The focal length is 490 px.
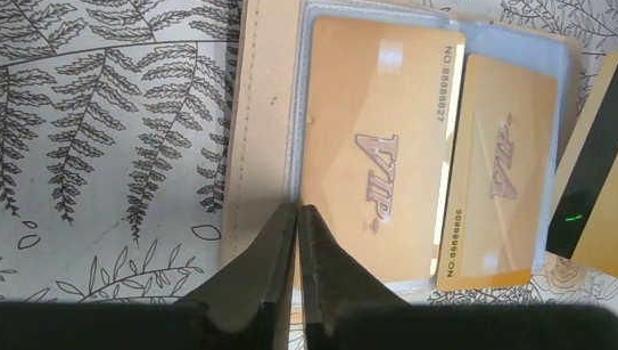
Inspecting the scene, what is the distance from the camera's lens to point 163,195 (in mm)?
137

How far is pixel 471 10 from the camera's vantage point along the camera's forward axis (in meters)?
0.183

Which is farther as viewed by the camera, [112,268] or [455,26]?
[455,26]

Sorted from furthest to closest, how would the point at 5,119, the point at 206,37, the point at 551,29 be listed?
the point at 551,29 → the point at 206,37 → the point at 5,119

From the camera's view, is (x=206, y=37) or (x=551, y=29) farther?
(x=551, y=29)

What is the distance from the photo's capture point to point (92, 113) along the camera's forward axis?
0.409ft

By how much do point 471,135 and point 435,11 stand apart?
0.148 feet

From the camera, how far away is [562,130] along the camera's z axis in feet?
0.716

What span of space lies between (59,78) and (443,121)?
11.7 centimetres

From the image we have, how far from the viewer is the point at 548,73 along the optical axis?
0.194m

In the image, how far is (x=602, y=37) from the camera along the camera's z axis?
0.226 metres

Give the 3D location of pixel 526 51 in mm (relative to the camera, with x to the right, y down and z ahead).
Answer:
(83, -47, 186)

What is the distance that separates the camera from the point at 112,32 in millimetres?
124

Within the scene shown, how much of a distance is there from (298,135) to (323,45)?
0.028 m

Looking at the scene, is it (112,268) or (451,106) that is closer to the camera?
(112,268)

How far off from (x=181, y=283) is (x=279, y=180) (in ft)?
0.135

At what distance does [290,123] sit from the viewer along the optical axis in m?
0.147

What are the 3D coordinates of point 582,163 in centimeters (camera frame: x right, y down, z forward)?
(11.2, -0.5, 20.0)

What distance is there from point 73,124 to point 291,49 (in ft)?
0.207

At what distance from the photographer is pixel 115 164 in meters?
0.129

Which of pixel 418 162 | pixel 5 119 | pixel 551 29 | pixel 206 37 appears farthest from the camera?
pixel 551 29

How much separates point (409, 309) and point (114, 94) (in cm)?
11.4

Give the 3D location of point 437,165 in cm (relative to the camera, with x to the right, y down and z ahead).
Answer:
(4.4, -0.3, 16.9)
